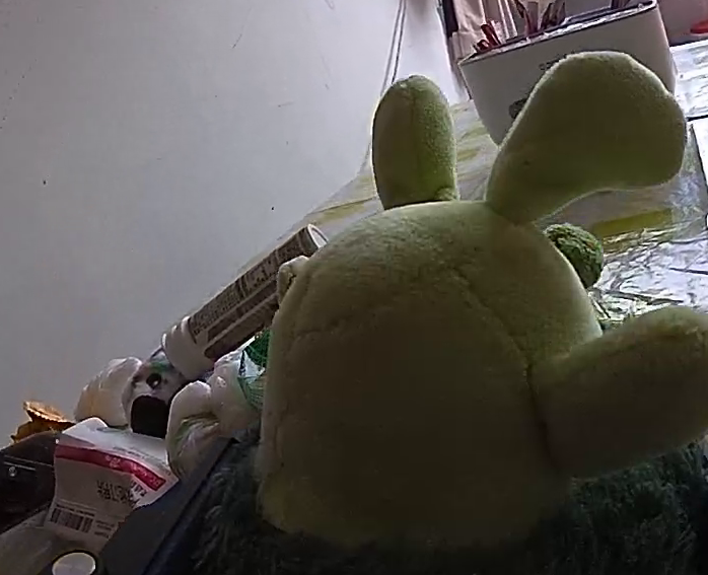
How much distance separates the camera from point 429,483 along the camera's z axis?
7.6cm

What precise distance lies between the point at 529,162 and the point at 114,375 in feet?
1.252

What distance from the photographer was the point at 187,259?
0.888m

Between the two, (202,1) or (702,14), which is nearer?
(202,1)

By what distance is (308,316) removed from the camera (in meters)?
0.085

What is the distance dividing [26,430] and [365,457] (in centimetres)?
39.0

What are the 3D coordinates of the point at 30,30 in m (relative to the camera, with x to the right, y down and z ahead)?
(-0.438, -0.325, 0.693)

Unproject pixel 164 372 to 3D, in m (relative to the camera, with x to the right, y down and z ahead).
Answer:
(-0.110, 0.049, 0.348)

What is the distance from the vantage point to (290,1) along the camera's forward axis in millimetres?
1153

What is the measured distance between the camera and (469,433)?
7.5cm

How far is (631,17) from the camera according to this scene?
0.470 m

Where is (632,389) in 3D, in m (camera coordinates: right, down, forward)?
(0.032, 0.012, 0.066)

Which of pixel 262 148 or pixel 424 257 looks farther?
pixel 262 148

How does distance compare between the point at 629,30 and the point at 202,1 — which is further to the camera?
the point at 202,1

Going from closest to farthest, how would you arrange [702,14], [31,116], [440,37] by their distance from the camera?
[31,116]
[440,37]
[702,14]

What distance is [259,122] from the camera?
1.052m

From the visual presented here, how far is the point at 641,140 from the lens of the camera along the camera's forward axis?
0.269 ft

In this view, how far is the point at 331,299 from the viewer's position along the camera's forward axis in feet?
0.274

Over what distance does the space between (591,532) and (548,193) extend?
0.159 feet

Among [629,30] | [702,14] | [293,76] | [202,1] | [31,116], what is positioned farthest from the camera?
[702,14]

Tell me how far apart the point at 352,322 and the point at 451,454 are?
0.069 feet

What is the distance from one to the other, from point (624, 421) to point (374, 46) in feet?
4.793

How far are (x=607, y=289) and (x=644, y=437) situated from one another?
0.269m
